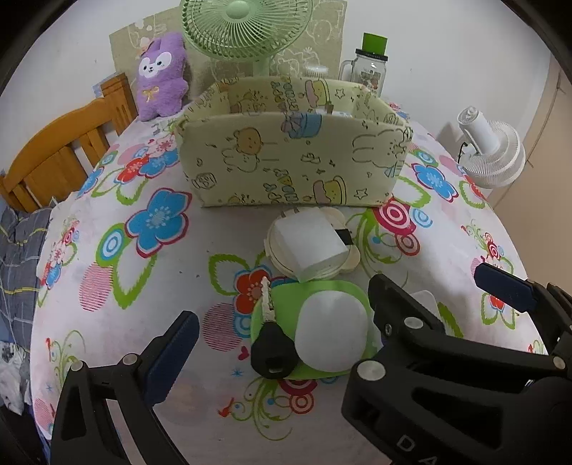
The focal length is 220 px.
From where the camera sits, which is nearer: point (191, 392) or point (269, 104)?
point (191, 392)

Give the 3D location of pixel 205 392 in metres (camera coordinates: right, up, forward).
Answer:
(-0.061, -0.103, 0.126)

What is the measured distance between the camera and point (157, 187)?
0.781 ft

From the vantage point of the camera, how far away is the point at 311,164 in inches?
6.66

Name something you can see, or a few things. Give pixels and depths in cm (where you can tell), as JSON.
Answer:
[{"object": "white oval case", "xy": [331, 333], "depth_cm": 13.0}, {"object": "white charger", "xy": [311, 243], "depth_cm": 15.6}, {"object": "cream flower-shaped coaster", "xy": [351, 256]}, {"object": "fabric storage box", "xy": [293, 157], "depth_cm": 16.4}, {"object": "green disc", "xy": [286, 304], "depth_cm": 15.9}, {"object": "black-headed key", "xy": [272, 340], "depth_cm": 13.8}]

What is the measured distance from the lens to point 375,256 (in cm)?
19.2

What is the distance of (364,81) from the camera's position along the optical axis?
1.143 ft

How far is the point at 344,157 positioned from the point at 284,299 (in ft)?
0.397

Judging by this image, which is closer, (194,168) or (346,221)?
(194,168)

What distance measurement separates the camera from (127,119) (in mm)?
395

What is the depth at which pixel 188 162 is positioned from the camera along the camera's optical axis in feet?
0.530

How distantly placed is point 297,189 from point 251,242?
64 mm

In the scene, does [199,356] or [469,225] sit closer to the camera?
[199,356]

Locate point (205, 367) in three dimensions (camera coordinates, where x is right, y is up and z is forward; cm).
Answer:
(-6.1, -8.6, 13.7)

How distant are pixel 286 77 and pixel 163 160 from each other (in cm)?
21.2

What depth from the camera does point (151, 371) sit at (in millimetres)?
61

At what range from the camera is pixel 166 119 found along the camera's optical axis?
367 millimetres

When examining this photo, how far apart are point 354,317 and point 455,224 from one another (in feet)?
0.673
